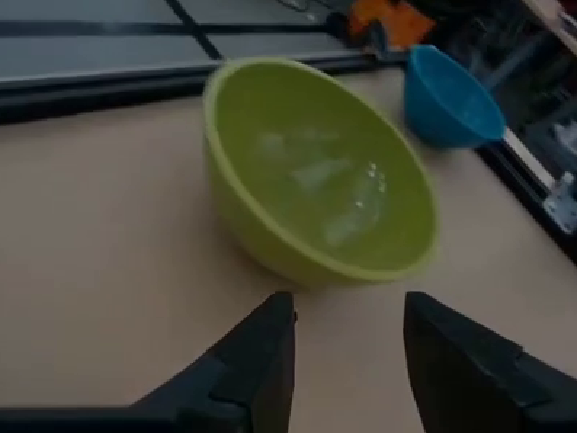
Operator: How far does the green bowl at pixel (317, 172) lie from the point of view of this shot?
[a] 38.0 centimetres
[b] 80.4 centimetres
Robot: [a] 38.0 centimetres
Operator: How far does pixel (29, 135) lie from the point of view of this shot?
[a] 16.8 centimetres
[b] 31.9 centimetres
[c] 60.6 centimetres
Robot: [b] 31.9 centimetres
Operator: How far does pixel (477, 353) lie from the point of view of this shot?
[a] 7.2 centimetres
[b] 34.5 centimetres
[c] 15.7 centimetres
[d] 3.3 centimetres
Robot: [a] 7.2 centimetres
